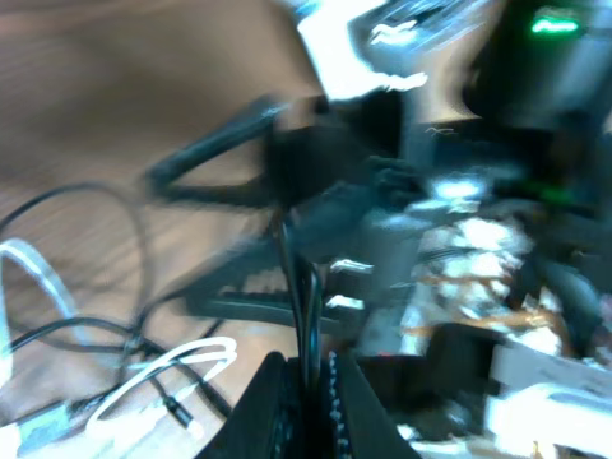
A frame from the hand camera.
The nearer to the camera, of the surface at (504, 402) and the surface at (14, 332), is the surface at (14, 332).
The distance from the camera to the surface at (460, 356) is 14 in.
The scene depth at the surface at (29, 426) is 10 in.
The photo places the surface at (181, 342) at a depth of 13 in.
Measured point to point, the surface at (107, 222) and the surface at (29, 426) are 5 in apart.
